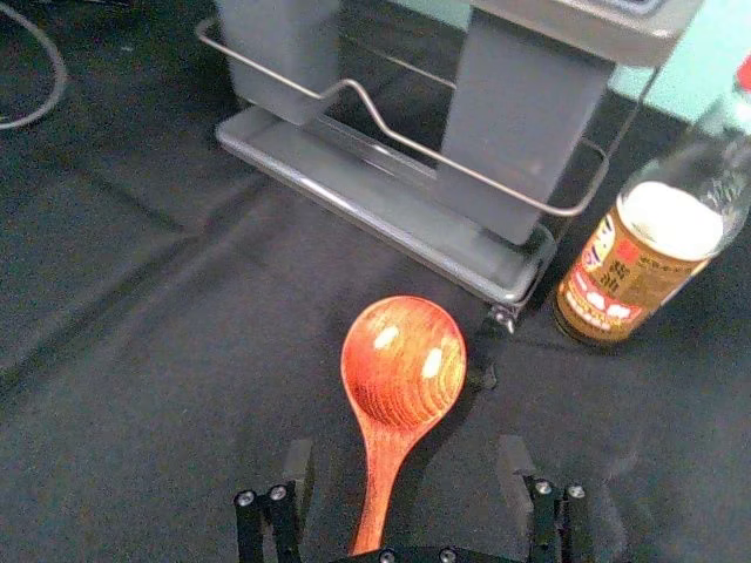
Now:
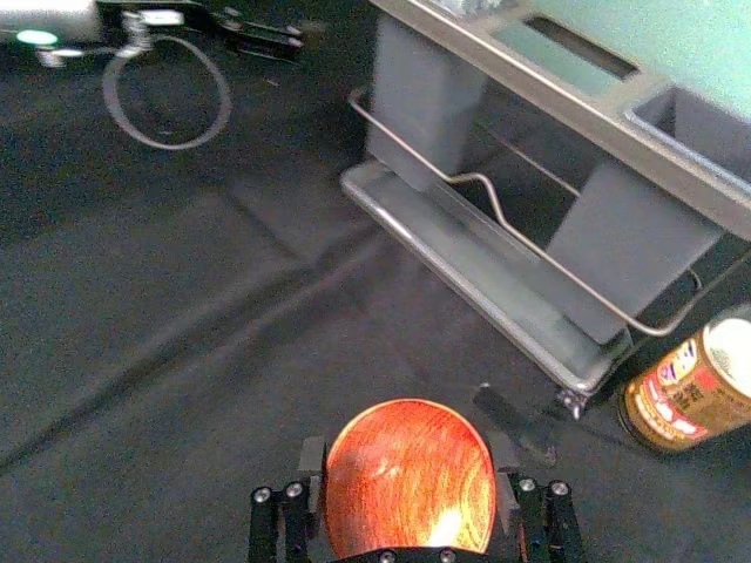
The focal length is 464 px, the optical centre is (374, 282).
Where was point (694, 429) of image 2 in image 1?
[628, 311]
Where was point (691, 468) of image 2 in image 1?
[635, 356]
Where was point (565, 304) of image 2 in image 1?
[474, 211]
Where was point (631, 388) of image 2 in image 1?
[561, 288]
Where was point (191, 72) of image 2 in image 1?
[20, 47]
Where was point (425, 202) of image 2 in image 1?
[310, 140]
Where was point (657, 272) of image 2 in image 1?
[556, 144]
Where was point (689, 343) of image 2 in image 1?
[605, 219]
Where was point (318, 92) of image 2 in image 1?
[178, 50]
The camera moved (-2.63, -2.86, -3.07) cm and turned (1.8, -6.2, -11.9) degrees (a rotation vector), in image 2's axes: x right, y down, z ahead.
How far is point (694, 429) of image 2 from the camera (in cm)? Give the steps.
Same point in image 1: (628, 311)
Lens distortion: small
Corrected for the turn = (628, 311) rotated by (-1.8, 6.2, 11.9) degrees = (684, 389)
Disparity in y = 389 - 429 = -40 px
Pixels from centre = 389 - 282 = 107 px
Depth = (focal length × move down - pixels from centre × move ahead) / disparity = (464 × (-2.86) - 107 × (-3.07)) / (-40) = (-1327.04 - (-328.49)) / (-40) = -998.55 / (-40) = 25.0 cm
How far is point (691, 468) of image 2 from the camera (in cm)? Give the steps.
Same point in image 1: (635, 356)
Lens distortion: small
Corrected for the turn = (635, 356) rotated by (-1.8, 6.2, 11.9) degrees = (683, 438)
Disparity in y = 438 - 468 = -30 px
Pixels from centre = 438 - 282 = 156 px
Depth = (focal length × move down - pixels from centre × move ahead) / disparity = (464 × (-2.86) - 156 × (-3.07)) / (-30) = (-1327.04 - (-478.92)) / (-30) = -848.12 / (-30) = 28.3 cm
